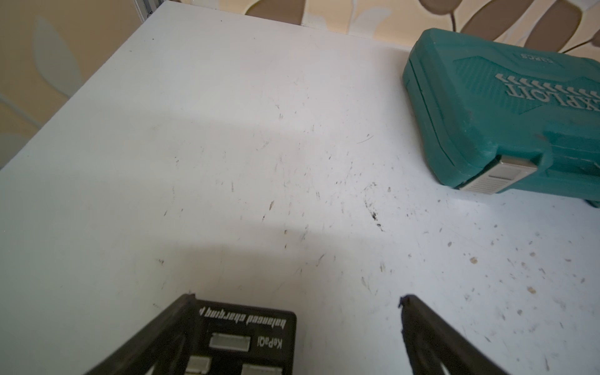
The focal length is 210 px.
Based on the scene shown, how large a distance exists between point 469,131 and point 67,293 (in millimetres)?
299

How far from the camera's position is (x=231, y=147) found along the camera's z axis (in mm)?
197

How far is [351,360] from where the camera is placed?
0.419ft

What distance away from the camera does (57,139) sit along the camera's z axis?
0.586 feet

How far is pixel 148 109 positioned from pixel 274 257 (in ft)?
0.61

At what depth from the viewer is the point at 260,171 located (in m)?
0.19

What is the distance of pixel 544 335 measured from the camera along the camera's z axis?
0.15 m

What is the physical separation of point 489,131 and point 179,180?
0.25 m

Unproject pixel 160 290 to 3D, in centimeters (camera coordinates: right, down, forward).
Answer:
(-8.8, 6.2, 13.3)

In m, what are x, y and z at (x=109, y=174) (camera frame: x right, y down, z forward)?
(-0.152, -0.009, 0.168)

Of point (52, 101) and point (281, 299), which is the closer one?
point (281, 299)

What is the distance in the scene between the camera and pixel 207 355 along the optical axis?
0.11 meters

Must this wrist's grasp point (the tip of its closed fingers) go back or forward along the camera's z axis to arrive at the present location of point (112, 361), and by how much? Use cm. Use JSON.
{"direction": "back", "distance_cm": 3.5}

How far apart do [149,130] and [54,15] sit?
16.7cm

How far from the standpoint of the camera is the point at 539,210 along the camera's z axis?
0.20 meters

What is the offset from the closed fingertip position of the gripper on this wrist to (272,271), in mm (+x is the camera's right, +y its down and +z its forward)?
(-19, 5, 52)

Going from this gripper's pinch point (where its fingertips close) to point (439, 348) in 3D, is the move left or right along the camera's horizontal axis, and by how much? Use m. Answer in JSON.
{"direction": "right", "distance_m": 0.046}

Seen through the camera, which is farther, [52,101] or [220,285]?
[52,101]

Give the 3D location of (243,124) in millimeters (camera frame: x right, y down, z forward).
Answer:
(-56, -58, 213)

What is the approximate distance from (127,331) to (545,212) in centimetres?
35.6

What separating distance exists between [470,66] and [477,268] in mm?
191

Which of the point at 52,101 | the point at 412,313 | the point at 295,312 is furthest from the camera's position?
the point at 52,101

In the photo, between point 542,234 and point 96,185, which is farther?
point 542,234

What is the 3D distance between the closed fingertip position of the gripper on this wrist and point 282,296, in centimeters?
5.0

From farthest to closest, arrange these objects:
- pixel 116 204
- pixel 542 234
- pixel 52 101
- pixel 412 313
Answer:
pixel 52 101 > pixel 542 234 > pixel 116 204 > pixel 412 313

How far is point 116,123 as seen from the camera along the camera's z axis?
0.638ft

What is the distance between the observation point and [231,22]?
12.44 inches
